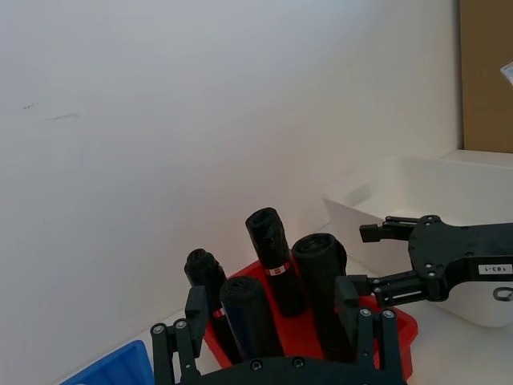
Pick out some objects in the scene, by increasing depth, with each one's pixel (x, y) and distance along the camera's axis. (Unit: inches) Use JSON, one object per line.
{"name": "black plastic bag roll", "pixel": [245, 304], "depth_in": 10.6}
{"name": "black plastic bag roll", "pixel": [320, 258], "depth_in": 12.0}
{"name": "black plastic bag roll", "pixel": [201, 268], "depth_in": 13.8}
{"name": "blue plastic bin", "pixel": [129, 364], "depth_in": 15.2}
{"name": "black plastic bag roll", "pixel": [266, 230], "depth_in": 15.3}
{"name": "red plastic bin", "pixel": [296, 335], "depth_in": 16.5}
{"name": "white plastic bin", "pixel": [462, 193], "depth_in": 19.9}
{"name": "brown cardboard box", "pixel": [486, 26], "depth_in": 27.3}

